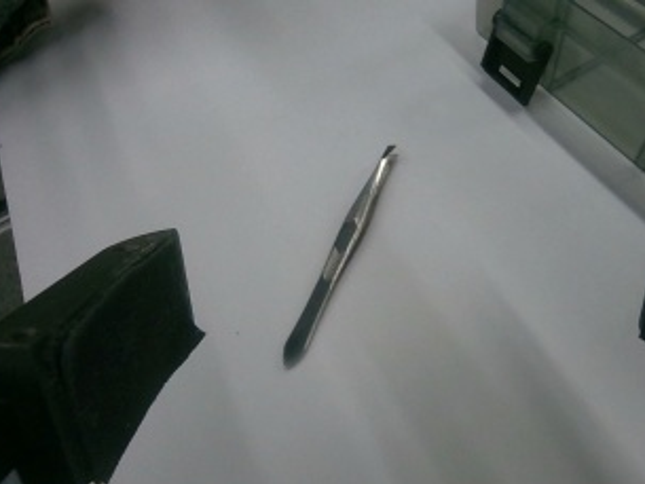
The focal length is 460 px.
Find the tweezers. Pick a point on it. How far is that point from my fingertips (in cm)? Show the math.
Where the fingertips would meet: at (418, 280), depth ≈ 11.2 cm
Tweezers: at (343, 254), depth ≈ 16.1 cm
Ahead = object depth − fingertip depth = 16.1 − 11.2 = 4.9 cm
Right of the fingertips ≈ -2.2 cm
Down from the fingertips ≈ -0.6 cm
Total distance = √(ahead² + right² + down²) = √(4.9² + (-2.2)² + (-0.6)²) = 5.4 cm
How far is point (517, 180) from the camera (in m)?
0.167
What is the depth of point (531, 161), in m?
0.169
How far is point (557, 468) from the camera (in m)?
0.124
